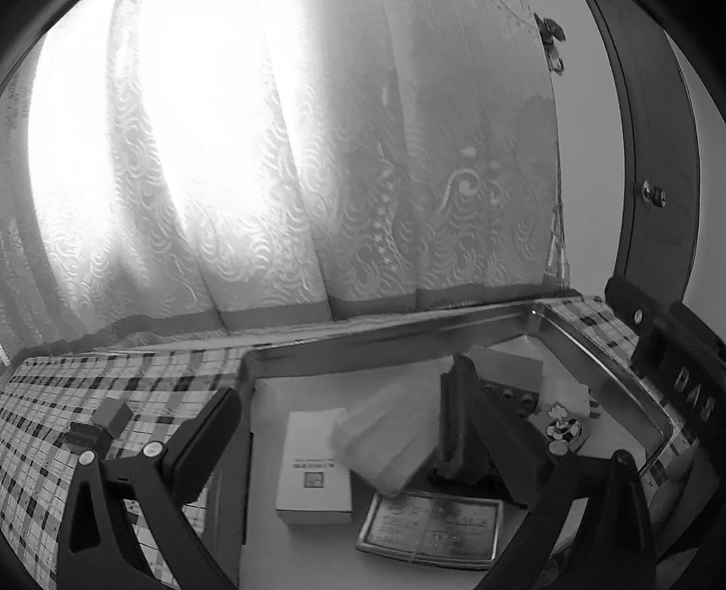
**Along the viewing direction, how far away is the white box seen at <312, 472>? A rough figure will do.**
136 mm.

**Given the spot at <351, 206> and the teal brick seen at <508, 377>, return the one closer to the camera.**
The teal brick seen at <508, 377>.

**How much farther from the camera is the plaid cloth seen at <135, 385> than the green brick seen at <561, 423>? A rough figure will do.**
116 mm.

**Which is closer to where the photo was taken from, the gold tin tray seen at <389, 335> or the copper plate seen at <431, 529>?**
The copper plate.

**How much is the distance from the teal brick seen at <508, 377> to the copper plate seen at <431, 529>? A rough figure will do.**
119 mm.

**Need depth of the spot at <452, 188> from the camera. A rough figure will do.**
263 mm.

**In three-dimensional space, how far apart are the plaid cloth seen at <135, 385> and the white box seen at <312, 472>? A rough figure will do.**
260 mm.

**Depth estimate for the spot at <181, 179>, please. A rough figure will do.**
229 mm.

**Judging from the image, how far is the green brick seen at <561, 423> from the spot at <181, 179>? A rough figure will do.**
393 mm.

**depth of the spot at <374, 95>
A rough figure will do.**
209 mm.

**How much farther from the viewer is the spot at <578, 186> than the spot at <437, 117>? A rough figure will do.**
105 mm.

